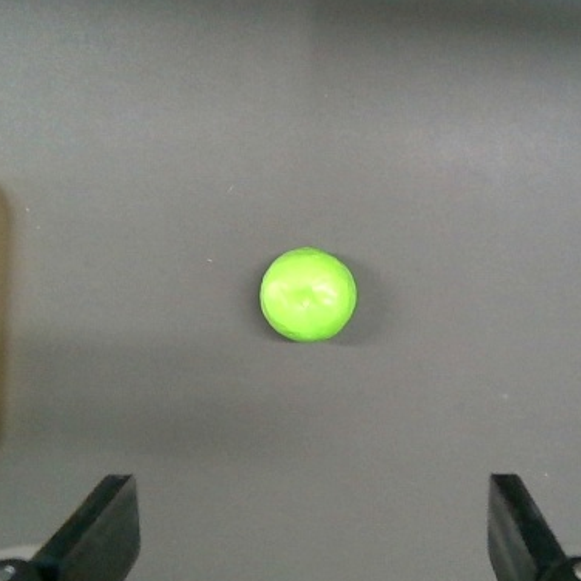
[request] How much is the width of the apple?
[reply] ~77 mm
